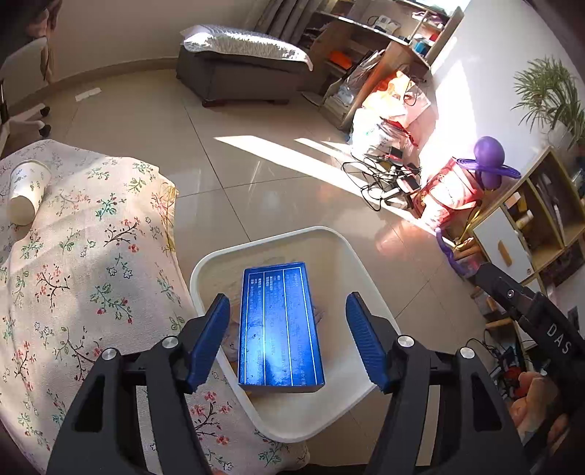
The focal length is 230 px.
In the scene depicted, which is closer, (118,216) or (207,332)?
(207,332)

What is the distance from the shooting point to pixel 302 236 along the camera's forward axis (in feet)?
0.982

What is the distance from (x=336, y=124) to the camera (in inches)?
48.53

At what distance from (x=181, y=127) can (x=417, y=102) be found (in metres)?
1.166

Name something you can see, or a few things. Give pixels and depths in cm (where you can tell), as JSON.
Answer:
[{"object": "white bin", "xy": [329, 234], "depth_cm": 31.5}, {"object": "floral cloth", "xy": [91, 274]}, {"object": "blue box", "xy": [279, 325]}]

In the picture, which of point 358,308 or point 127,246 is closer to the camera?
point 358,308

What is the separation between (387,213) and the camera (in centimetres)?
89.8

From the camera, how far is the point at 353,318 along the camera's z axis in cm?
10.0

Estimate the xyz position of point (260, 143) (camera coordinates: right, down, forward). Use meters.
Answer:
(-0.110, -0.396, 0.844)

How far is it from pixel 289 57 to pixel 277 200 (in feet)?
2.488

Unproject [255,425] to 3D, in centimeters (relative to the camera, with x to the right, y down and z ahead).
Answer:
(-2.9, 16.4, 15.1)

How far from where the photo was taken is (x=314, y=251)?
33.3 centimetres

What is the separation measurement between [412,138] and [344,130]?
0.422 m

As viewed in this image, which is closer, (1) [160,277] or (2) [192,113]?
(1) [160,277]

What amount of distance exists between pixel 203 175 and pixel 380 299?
0.599 meters

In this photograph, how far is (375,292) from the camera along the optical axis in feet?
0.933

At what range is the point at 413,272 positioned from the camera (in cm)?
76.0

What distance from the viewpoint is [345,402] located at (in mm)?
194
